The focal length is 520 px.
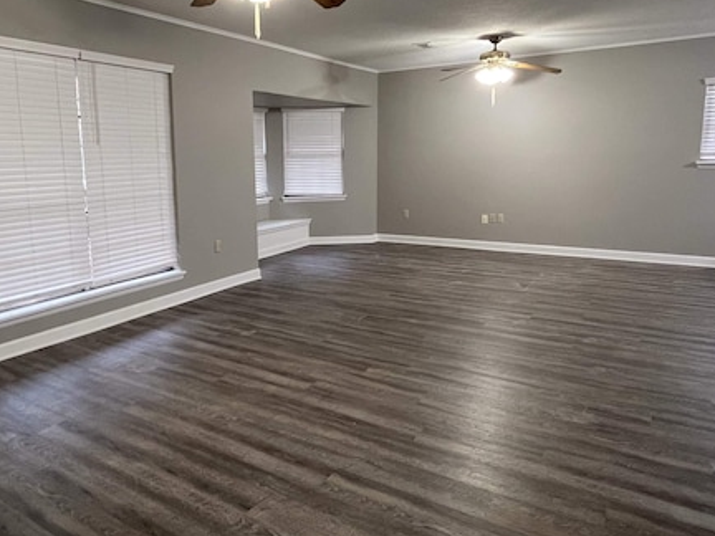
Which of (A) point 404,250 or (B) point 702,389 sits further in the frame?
(A) point 404,250

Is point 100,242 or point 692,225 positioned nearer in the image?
point 100,242

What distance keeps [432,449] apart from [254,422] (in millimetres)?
880

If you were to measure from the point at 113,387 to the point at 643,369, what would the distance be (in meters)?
3.22

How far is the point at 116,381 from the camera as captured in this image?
3.04 m

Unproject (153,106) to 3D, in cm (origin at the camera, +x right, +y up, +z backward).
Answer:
(-176, 139, -419)

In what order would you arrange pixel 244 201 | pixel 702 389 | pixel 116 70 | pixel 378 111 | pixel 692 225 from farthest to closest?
pixel 378 111
pixel 692 225
pixel 244 201
pixel 116 70
pixel 702 389

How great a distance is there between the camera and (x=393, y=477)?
226 centimetres

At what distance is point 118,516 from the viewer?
1.91 m

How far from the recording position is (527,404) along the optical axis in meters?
2.96

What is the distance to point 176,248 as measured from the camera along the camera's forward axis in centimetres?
462

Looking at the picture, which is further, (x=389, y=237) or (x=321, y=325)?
(x=389, y=237)

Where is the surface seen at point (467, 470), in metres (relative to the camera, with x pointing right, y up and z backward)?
(0.45, -0.86, -2.34)

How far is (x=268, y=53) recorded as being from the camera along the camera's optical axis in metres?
5.40

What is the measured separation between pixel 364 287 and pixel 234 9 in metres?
2.89

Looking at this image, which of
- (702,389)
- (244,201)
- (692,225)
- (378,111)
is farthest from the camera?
(378,111)

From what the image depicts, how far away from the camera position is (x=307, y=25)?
465 centimetres

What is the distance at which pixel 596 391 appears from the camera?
316cm

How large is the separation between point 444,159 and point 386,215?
3.95ft

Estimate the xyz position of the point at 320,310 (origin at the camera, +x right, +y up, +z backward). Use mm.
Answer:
(-344, -365, -4573)

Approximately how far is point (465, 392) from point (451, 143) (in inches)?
198

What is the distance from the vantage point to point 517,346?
150 inches

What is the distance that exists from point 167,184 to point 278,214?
327 cm
